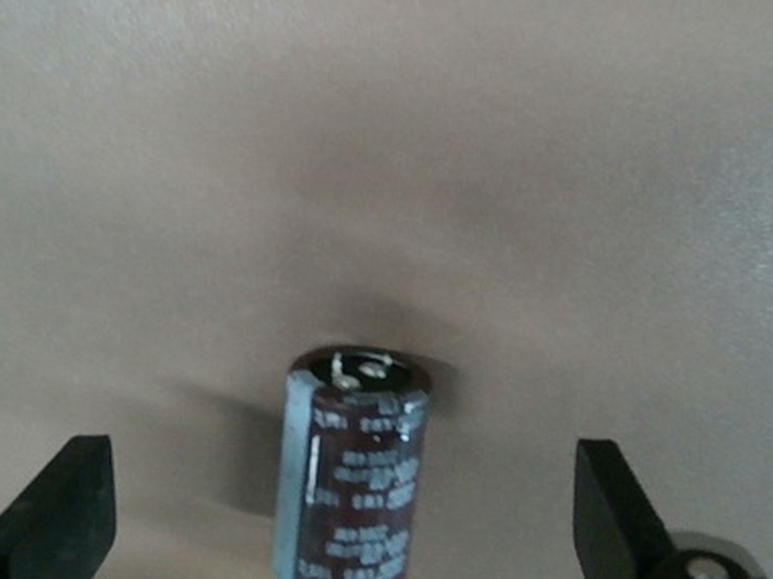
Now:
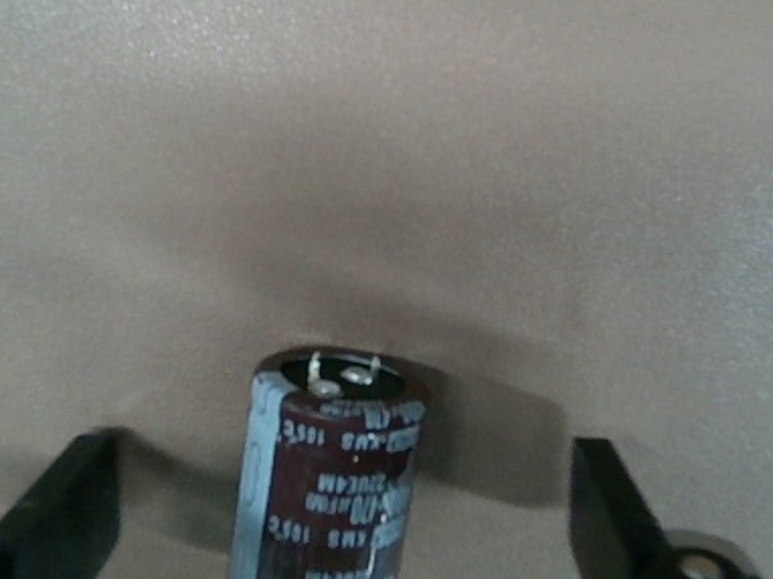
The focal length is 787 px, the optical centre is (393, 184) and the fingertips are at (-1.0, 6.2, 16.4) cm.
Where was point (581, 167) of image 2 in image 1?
[574, 138]
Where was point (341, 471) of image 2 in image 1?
[361, 449]
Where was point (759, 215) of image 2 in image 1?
[755, 180]
